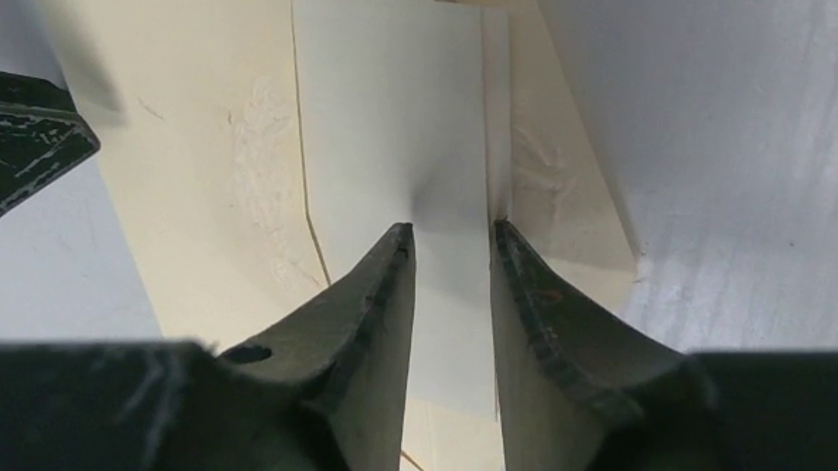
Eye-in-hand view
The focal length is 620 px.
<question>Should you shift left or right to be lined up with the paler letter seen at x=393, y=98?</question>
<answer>left</answer>
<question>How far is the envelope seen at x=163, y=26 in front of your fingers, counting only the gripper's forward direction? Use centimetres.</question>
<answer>4.8 centimetres</answer>
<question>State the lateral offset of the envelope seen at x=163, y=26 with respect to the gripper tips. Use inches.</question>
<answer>left by 3.0 inches</answer>
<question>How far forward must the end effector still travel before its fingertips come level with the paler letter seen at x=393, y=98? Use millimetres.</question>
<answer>22 millimetres</answer>
